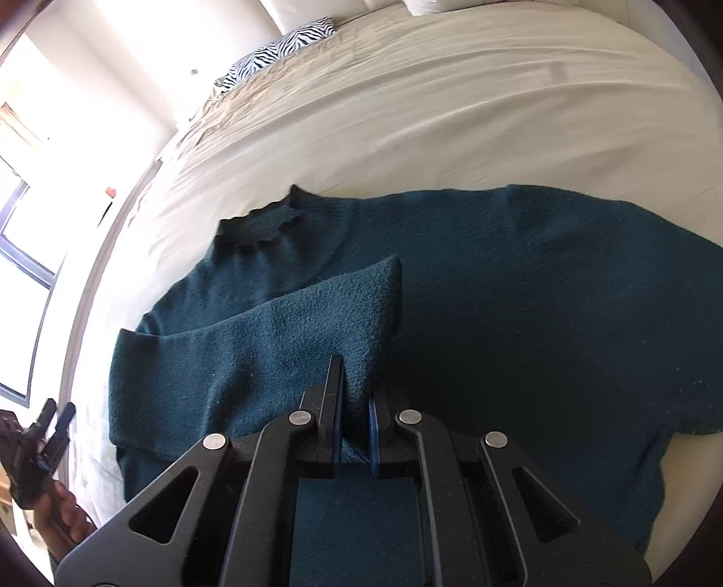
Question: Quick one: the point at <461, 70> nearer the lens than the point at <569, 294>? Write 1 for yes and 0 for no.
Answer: 0

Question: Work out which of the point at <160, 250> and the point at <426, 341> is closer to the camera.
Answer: The point at <426, 341>.

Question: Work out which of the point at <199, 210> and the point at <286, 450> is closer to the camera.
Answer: The point at <286, 450>.

